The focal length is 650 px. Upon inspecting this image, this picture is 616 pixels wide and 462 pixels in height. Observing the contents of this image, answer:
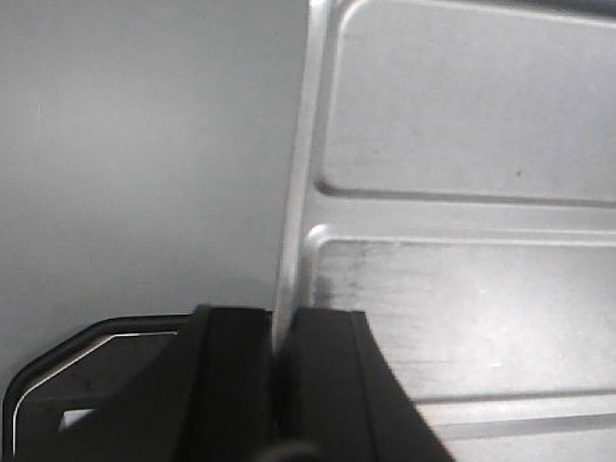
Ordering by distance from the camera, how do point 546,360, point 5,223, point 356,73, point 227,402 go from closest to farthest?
point 227,402 < point 356,73 < point 546,360 < point 5,223

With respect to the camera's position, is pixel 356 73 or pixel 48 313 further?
pixel 48 313

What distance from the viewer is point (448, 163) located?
158 millimetres

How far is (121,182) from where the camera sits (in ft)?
3.184

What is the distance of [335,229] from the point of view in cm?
15.2

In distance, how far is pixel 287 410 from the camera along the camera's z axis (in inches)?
3.99

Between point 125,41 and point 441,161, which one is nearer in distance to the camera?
point 441,161

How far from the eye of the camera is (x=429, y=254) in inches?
6.33

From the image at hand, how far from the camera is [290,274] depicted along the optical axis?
138mm

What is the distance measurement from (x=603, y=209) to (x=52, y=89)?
0.902m

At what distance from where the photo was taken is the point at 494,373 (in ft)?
0.575

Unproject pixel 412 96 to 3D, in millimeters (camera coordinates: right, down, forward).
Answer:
(23, -31, 150)

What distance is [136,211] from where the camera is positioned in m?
0.983

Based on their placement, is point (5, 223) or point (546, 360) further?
point (5, 223)

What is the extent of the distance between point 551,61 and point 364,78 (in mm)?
47

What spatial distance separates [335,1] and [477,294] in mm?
79

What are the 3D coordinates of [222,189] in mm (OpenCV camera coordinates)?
(-135, -66, 1023)

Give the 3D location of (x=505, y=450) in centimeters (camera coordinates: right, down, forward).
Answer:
(5.3, 6.0, 18.6)

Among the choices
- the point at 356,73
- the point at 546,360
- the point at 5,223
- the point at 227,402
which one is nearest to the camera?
the point at 227,402

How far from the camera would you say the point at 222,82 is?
1.006 meters

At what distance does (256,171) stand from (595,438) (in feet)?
2.941

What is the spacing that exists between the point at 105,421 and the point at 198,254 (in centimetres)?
95.2

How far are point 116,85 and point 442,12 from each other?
0.886m
